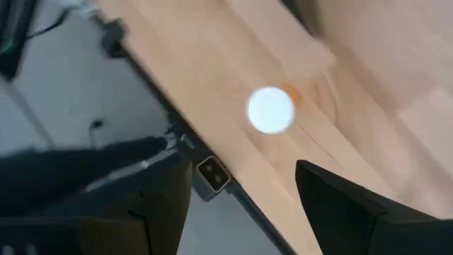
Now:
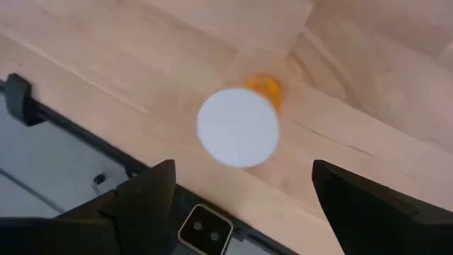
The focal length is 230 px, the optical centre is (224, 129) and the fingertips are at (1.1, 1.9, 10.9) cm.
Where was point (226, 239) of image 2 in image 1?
[223, 184]
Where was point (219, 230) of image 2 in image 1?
[221, 176]
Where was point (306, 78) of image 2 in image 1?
[316, 99]
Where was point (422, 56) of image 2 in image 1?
[383, 114]
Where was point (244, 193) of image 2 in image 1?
[245, 160]
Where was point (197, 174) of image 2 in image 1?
[219, 136]
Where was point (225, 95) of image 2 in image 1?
[273, 90]
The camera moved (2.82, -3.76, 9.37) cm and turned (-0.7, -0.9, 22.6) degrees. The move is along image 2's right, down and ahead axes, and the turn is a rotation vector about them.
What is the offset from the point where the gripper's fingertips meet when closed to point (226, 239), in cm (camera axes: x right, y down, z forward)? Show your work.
Match in image 1: (223, 184)
Lens distortion: small
Corrected for the turn = (223, 184) rotated by (0.7, 0.9, -22.6) degrees = (247, 177)
Shift in y = 177 - 239 = -62 px
Pixels from centre = 177 - 129 = 48 px
Depth = (focal length * move down - pixels from centre * move ahead) / shift = (230 * (-3.76) - 48 * 9.37) / (-62) = (-864.8 - 449.76) / (-62) = -1314.56 / (-62) = 21.2 cm
Right of the camera = (x - centre x) * depth / focal length = (226 - 224) * 21.2 / 230 = 0.2 cm
Down from the camera = (y - centre y) * depth / focal length = (239 - 129) * 21.2 / 230 = 10.1 cm
Offset = (right, down, depth) - fingertips = (0.2, 10.1, 21.2) - (1.1, 1.9, 10.9) = (-0.9, 8.2, 10.3) cm
Between the fingers? no
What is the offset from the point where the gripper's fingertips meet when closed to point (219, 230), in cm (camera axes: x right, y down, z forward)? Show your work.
Match in image 1: (221, 176)
Lens distortion: small
Corrected for the turn = (221, 176) rotated by (0.7, 0.9, -22.6) degrees = (242, 170)
Shift in y = 170 - 230 = -60 px
Pixels from centre = 170 - 129 = 41 px
Depth = (focal length * move down - pixels from centre * move ahead) / shift = (230 * (-3.76) - 41 * 9.37) / (-60) = (-864.8 - 384.17) / (-60) = -1248.97 / (-60) = 20.8 cm
Right of the camera = (x - centre x) * depth / focal length = (219 - 224) * 20.8 / 230 = -0.5 cm
Down from the camera = (y - centre y) * depth / focal length = (230 - 129) * 20.8 / 230 = 9.1 cm
Offset = (right, down, depth) - fingertips = (-0.5, 9.1, 20.8) - (1.1, 1.9, 10.9) = (-1.6, 7.2, 9.9) cm
Between the fingers? no
